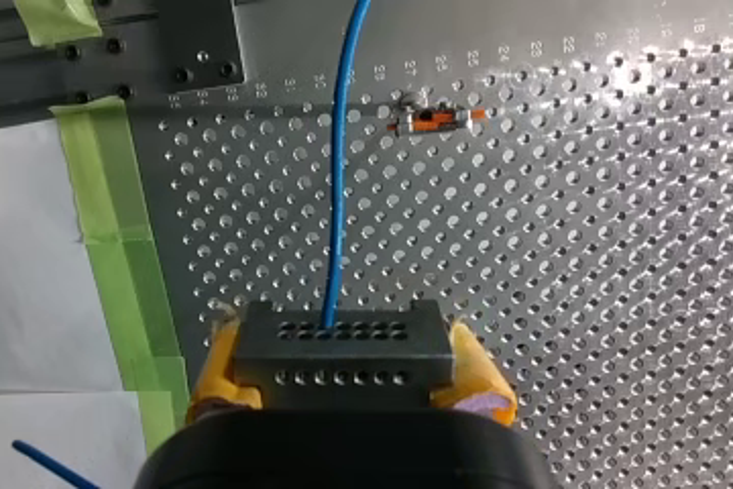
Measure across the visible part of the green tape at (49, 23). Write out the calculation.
Real span: about 4.8 cm
Edges: (25, 23), (96, 23)
Span in pixels = 96 - 25 = 71 px
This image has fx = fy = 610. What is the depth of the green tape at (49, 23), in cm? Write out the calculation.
Distance from the camera = focal length * real span / span in pixels = 610 * 4.8 / 71 = 41.2 cm
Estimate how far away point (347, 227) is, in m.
0.433
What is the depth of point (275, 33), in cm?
40.1
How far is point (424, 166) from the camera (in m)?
0.421
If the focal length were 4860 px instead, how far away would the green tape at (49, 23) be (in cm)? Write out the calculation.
Distance from the camera = focal length * real span / span in pixels = 4860 * 4.8 / 71 = 328.6 cm
